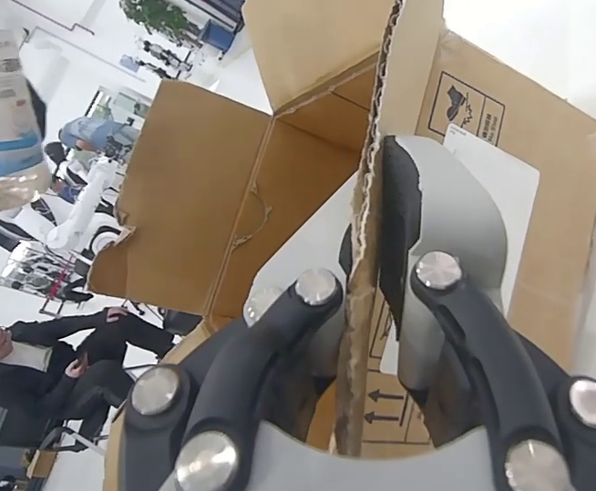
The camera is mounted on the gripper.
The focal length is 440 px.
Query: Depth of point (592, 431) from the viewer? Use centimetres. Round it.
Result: About 6 centimetres
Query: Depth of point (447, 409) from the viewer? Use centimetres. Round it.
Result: About 8 centimetres
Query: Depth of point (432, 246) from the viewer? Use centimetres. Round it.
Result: About 9 centimetres
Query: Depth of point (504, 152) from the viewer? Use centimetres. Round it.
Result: About 20 centimetres
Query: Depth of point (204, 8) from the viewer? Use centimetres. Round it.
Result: About 506 centimetres
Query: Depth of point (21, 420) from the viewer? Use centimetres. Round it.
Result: About 230 centimetres
